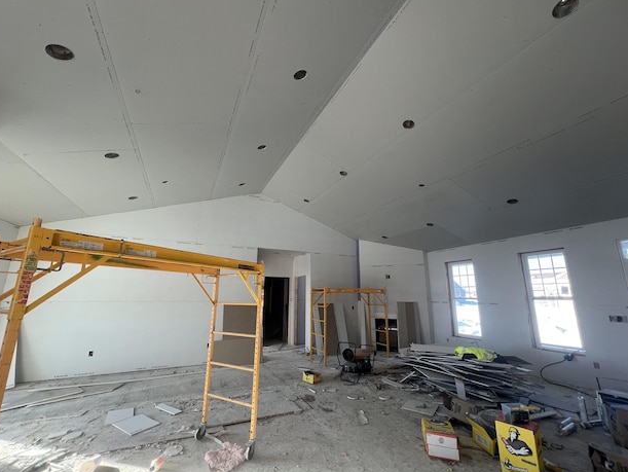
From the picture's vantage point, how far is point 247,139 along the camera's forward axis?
13.6 ft

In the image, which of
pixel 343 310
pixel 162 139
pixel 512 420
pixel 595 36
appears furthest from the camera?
pixel 343 310

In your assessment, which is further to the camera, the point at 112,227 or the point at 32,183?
the point at 112,227

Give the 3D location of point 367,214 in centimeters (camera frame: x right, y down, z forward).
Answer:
(131, -53, 656)

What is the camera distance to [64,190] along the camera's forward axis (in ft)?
13.7

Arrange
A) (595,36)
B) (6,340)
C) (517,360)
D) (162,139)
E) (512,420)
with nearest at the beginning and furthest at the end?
(6,340), (595,36), (512,420), (162,139), (517,360)

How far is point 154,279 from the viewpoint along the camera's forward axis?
19.5 ft

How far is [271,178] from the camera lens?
644 cm

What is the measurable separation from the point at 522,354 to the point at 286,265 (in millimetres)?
6529

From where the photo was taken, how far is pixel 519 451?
2360mm

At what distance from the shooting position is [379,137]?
3990mm

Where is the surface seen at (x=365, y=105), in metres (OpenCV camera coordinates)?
(0.68, -1.72, 3.53)

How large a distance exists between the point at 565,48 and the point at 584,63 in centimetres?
25

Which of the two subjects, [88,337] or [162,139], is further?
[88,337]

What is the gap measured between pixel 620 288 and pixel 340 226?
561cm

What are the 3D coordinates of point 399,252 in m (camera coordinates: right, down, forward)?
(2.55, 0.49, 7.99)

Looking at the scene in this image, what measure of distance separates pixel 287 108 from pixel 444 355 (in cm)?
493

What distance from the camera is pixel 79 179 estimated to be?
3957 millimetres

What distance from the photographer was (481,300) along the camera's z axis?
630 cm

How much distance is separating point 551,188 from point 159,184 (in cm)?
653

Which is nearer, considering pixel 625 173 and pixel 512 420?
pixel 512 420

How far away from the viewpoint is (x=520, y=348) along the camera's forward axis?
5.53 m

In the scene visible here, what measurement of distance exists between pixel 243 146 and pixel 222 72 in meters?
1.78
